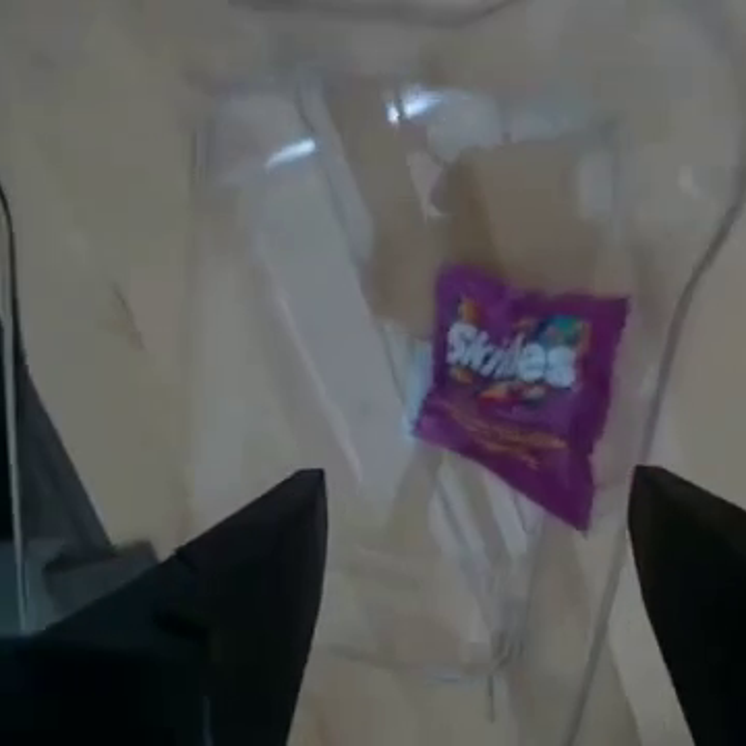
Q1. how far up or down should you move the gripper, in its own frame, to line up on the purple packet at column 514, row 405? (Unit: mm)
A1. Down 36 mm

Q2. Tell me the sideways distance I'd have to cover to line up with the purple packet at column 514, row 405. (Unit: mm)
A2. Right 29 mm

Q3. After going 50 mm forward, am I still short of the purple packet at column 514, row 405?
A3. Yes

